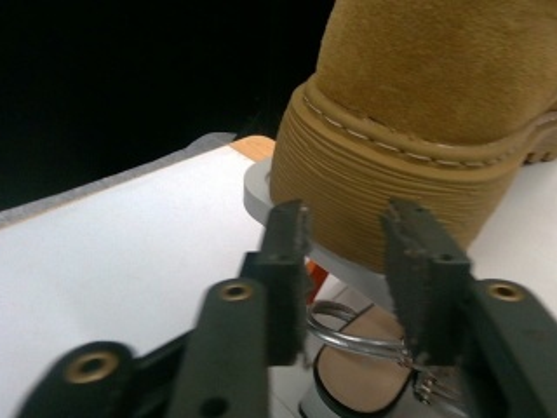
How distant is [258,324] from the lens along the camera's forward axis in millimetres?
63

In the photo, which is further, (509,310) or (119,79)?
(119,79)

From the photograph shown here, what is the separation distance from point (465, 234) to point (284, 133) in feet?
0.227

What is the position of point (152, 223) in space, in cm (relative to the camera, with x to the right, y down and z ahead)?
(-12.9, 1.5, 40.3)

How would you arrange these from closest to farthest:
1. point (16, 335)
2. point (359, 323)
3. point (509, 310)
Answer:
point (509, 310), point (359, 323), point (16, 335)

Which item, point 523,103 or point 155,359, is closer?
point 155,359

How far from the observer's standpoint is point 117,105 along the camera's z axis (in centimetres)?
107.9

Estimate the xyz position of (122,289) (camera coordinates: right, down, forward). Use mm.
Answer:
(-132, 69, 333)

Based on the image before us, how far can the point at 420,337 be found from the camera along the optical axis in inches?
3.00

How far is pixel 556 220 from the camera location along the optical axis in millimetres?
160

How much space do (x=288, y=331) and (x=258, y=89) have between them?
149.1cm

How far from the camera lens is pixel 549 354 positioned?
0.052 m

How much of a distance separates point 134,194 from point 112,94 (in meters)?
0.736

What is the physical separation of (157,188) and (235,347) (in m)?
0.418

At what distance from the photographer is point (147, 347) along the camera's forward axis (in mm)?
290

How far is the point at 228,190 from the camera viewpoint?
1.502 feet

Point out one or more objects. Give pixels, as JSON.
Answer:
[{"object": "metal wire ring", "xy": [354, 340]}]

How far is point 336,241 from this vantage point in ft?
0.396
